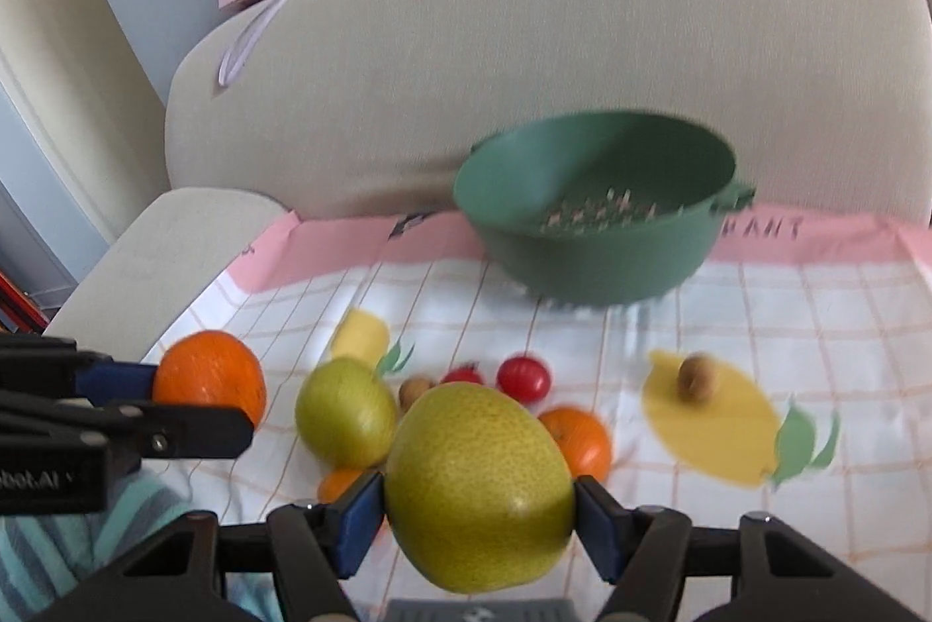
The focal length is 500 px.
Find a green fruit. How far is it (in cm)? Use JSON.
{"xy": [478, 483], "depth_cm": 11.6}
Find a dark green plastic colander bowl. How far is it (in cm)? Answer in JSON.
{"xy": [599, 208], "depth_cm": 40.7}
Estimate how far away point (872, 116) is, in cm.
29.8
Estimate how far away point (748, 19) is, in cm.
29.9
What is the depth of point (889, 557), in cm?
16.8
